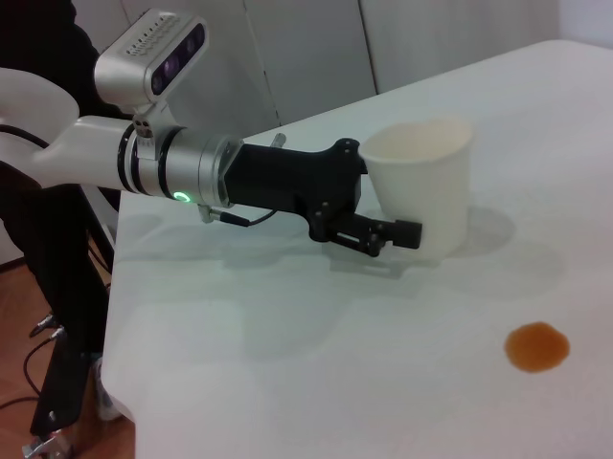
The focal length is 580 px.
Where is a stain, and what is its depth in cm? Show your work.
Location: (536, 347)
Edge pixels: (507, 356), (566, 338)
Size in the image = sqrt((566 - 507)^2 + (356 - 338)^2) = 62 px
Real size: about 3.3 cm
Depth = focal length * real size / size in the image = 580 * 3.3 / 62 = 30.9 cm
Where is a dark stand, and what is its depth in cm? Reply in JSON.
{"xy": [57, 383], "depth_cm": 146.3}
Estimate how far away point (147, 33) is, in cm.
36.4
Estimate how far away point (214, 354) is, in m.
0.372
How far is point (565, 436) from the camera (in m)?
0.264
